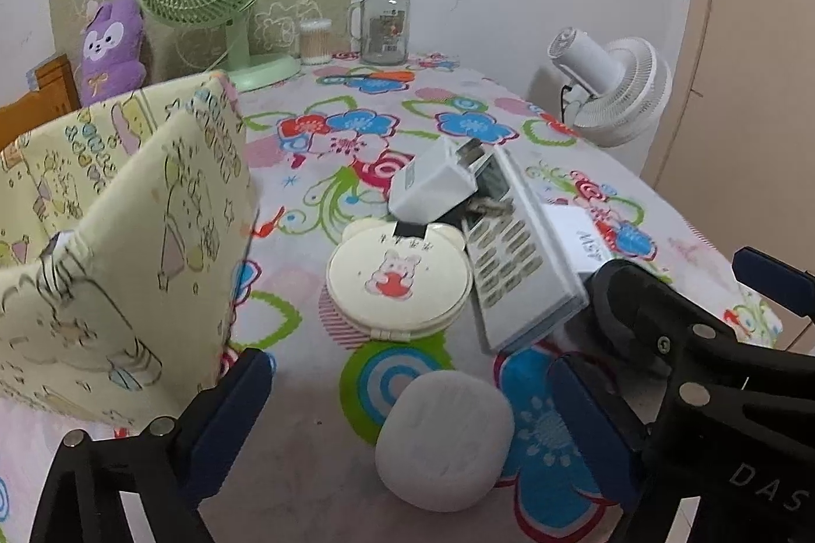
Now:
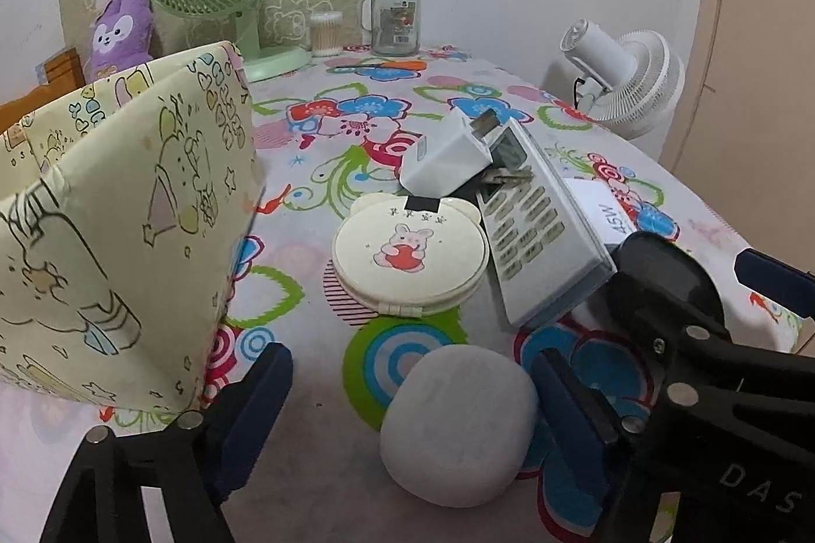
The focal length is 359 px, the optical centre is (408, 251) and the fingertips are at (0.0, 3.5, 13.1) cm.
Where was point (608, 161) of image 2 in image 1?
[590, 179]
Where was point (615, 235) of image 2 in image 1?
[590, 263]
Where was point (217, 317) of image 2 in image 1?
[221, 342]
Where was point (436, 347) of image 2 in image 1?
[424, 372]
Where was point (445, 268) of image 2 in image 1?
[432, 295]
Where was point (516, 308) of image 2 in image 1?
[496, 334]
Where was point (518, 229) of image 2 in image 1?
[499, 259]
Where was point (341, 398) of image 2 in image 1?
[339, 417]
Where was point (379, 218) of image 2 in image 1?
[370, 245]
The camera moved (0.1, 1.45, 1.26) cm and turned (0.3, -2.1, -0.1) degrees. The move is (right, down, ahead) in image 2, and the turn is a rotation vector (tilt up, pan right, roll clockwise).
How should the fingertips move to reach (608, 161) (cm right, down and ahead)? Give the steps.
Match in image 1: (590, 179)
Lens distortion: too large to triangulate
Depth by eye ≈ 26.1 cm
Right of the camera ≈ 16.8 cm
Down from the camera ≈ -7.6 cm
Offset = (right, down, depth) - fingertips = (16.8, -7.6, 26.1) - (0.0, 3.5, 13.1) = (16.8, -11.1, 13.0) cm
If I closed now, would that point be between the fingertips? no
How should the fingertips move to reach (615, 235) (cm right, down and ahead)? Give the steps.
Match in image 1: (590, 263)
Lens distortion: too large to triangulate
Depth by eye ≈ 14.8 cm
Right of the camera ≈ 9.7 cm
Down from the camera ≈ -0.8 cm
Offset = (right, down, depth) - fingertips = (9.7, -0.8, 14.8) - (0.0, 3.5, 13.1) = (9.7, -4.3, 1.7) cm
If I closed now, would that point be between the fingertips? no
